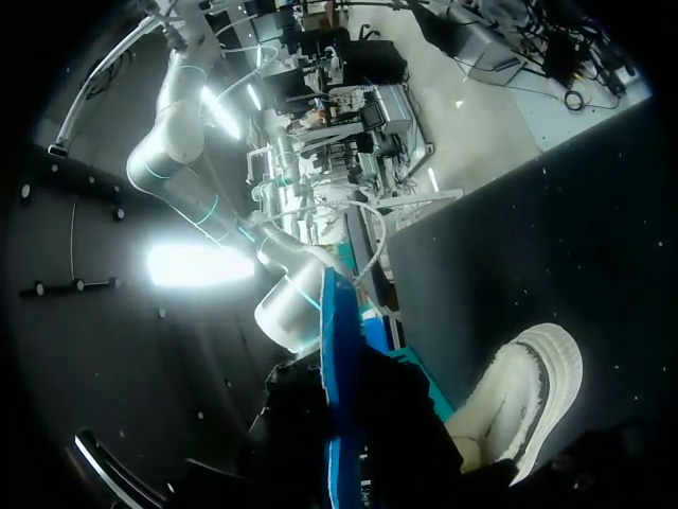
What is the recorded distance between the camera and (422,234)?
37.7cm

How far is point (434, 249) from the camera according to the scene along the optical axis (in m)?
0.336

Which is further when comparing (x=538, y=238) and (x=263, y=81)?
(x=263, y=81)

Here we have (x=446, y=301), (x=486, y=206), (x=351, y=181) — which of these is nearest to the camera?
(x=486, y=206)

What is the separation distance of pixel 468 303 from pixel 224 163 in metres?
4.630

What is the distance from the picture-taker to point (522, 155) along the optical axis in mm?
669

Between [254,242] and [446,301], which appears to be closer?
[446,301]

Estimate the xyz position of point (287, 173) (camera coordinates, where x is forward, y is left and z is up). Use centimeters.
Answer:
(156.6, 45.2, 66.8)

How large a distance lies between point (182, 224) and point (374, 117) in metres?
2.597

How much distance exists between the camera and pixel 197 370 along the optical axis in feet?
6.700

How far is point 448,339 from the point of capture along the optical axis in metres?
0.337

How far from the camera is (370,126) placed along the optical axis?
1.564 m

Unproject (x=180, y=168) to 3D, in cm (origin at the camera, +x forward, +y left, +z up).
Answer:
(31.7, 32.4, 18.2)

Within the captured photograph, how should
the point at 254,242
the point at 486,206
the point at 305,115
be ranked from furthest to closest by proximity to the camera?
the point at 305,115 > the point at 254,242 > the point at 486,206

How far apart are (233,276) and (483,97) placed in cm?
319.2

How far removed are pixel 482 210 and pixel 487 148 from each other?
1.068 meters

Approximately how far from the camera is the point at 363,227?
1248mm

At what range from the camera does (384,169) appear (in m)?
2.853

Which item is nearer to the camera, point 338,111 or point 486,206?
point 486,206

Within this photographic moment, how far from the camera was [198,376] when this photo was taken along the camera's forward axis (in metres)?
2.020

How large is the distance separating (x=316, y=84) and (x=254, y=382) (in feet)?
14.441

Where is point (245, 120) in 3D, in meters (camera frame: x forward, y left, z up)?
(4.310, 2.522, 3.491)

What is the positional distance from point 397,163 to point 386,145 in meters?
0.240
